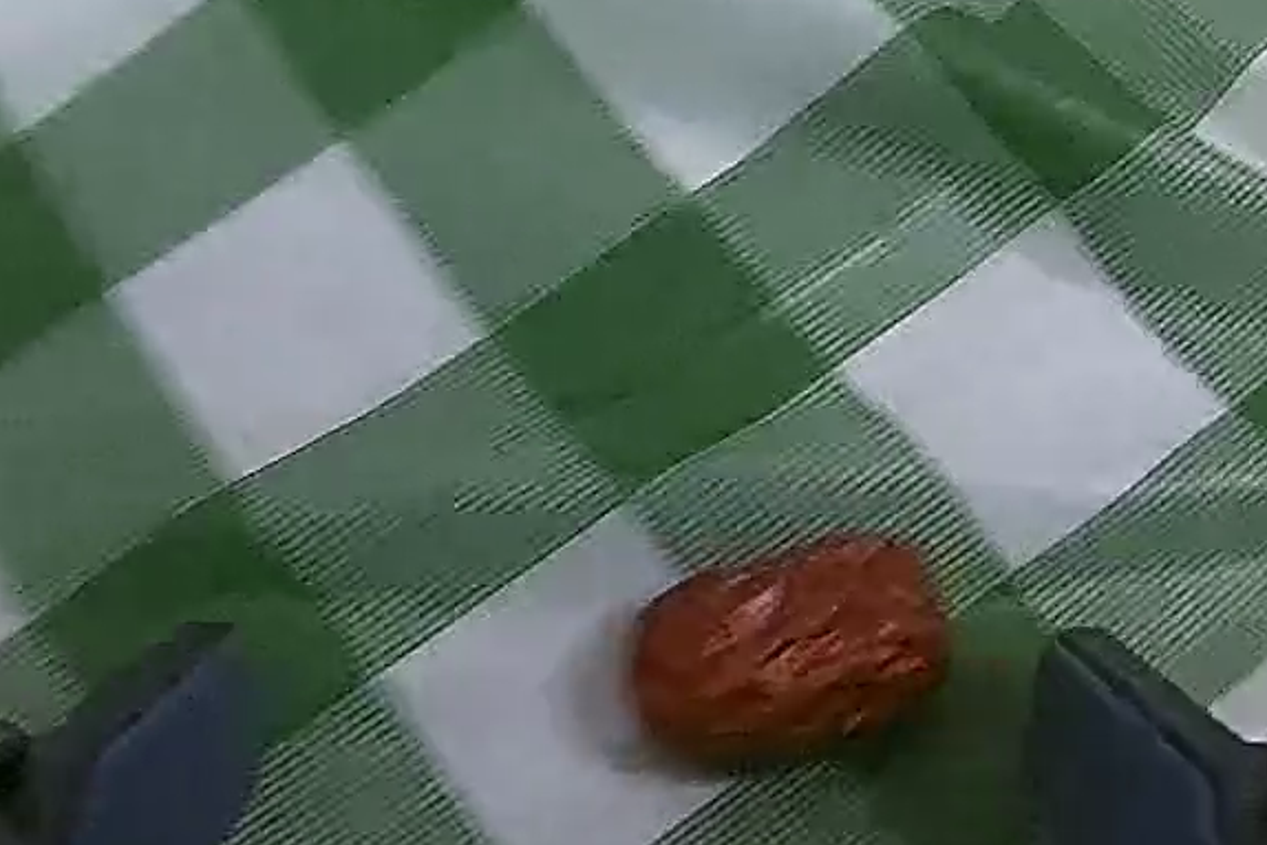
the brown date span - 3 centimetres
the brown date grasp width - 2 centimetres
